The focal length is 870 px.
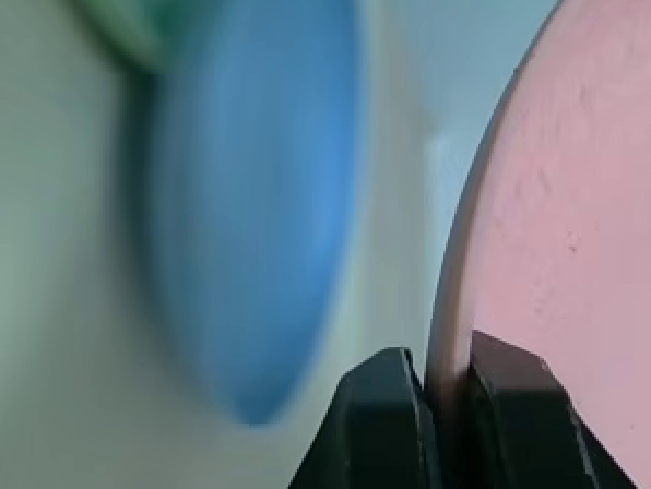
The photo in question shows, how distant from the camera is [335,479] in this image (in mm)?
69

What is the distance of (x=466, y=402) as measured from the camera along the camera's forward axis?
8.1 centimetres

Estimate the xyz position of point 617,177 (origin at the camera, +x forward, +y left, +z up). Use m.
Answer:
(0.138, -0.047, 0.011)

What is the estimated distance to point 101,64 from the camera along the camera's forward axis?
0.873 feet

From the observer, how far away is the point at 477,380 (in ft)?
0.262

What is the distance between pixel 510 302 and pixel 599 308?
0.020m

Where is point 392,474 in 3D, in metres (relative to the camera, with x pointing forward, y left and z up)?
(0.068, -0.005, -0.019)

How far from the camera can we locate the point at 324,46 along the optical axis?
1.269ft

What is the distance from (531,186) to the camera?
0.410 ft

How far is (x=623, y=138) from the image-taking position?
0.139 metres

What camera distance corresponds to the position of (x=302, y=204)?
1.295 feet

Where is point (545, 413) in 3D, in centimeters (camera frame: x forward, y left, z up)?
(7.4, -1.9, -1.5)

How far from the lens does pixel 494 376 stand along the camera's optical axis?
0.262ft
